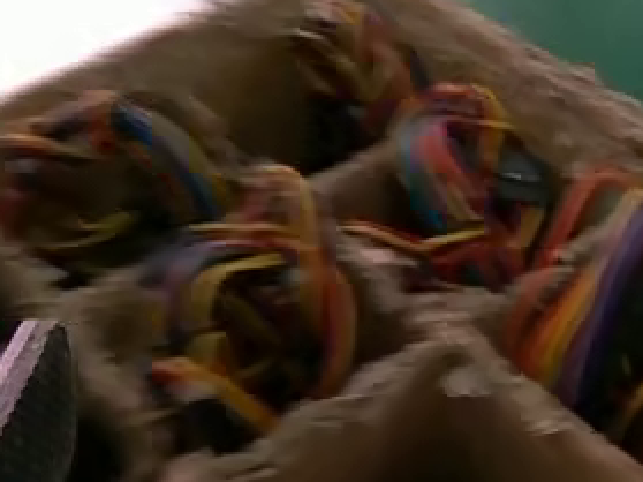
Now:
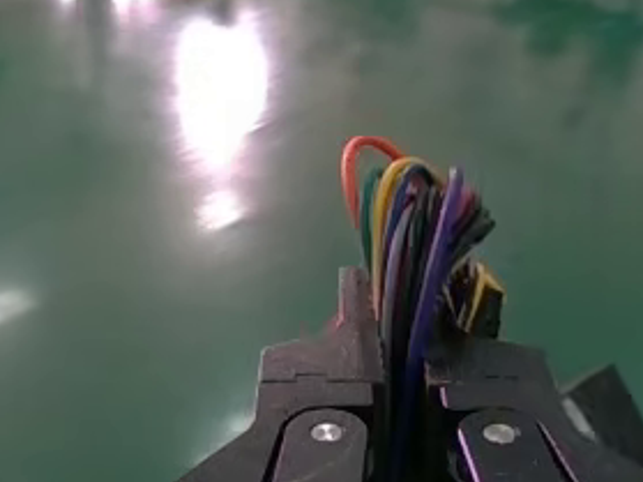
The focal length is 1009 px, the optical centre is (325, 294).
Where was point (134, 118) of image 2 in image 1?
out of view
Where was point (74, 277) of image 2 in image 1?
out of view
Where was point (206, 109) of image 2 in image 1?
out of view
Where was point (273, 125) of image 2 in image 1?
out of view
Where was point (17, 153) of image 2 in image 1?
out of view
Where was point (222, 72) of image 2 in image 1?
out of view
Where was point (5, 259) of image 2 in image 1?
out of view
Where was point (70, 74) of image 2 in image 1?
out of view
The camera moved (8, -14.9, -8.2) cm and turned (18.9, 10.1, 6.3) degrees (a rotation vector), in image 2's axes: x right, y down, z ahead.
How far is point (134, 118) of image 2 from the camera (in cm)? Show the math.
Same point in image 1: out of view, so can't triangulate
Depth by eye ≈ 337.8 cm
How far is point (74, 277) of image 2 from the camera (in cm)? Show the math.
Same point in image 1: out of view, so can't triangulate
Depth by eye ≈ 247.2 cm
